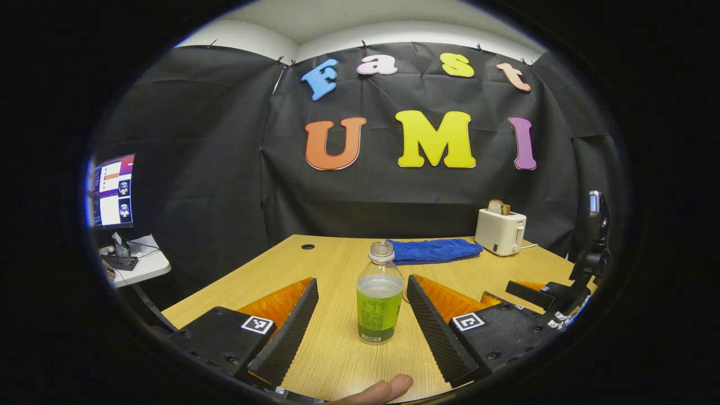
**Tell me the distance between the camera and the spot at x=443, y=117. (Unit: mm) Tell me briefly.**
The camera is 599 millimetres from the spot at x=443, y=117.

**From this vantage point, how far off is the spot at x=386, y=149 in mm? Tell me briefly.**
Around 674 millimetres.

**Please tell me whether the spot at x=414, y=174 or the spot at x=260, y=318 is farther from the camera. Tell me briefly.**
My answer is the spot at x=414, y=174.

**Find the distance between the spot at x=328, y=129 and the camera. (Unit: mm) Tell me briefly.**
It's roughly 715 millimetres from the lens.

